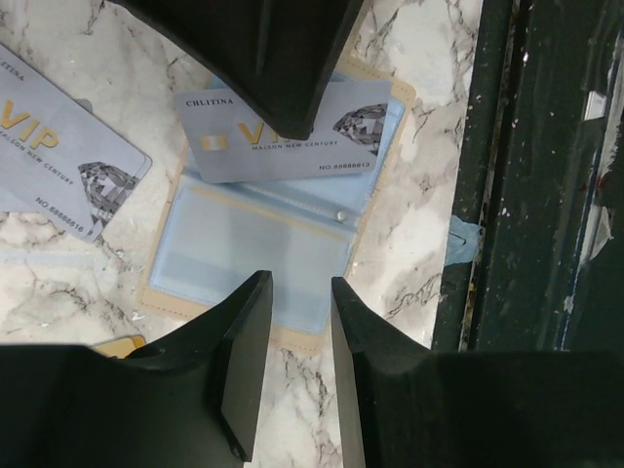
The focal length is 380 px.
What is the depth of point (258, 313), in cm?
11.4
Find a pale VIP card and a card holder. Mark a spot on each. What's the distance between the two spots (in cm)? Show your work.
Pale VIP card: at (70, 168), depth ≈ 18.5 cm
Card holder: at (291, 228), depth ≈ 21.0 cm
Difference in the image plane ≈ 11.0 cm
Depth difference = 21.0 − 18.5 = 2.5 cm
Distance = √(difference in the image plane² + depth difference²) = √(11.0² + 2.5²) = 11.3 cm
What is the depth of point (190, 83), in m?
0.188
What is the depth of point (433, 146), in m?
0.215
